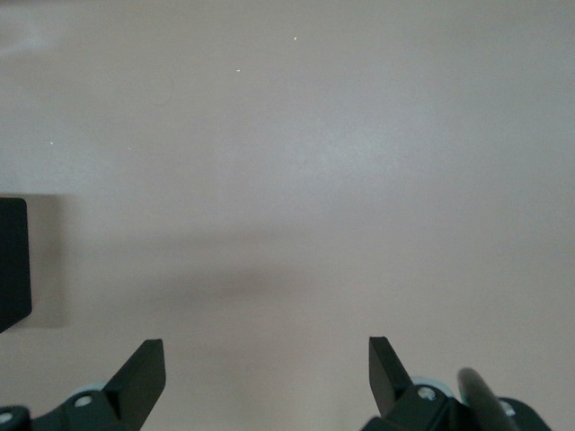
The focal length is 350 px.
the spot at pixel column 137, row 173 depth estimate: 0.636 meters
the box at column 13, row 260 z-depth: 0.603 meters
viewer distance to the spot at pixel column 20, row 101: 0.626 meters
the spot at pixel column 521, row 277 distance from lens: 0.643 meters
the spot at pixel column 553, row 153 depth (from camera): 0.622 meters
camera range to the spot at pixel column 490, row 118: 0.618 meters
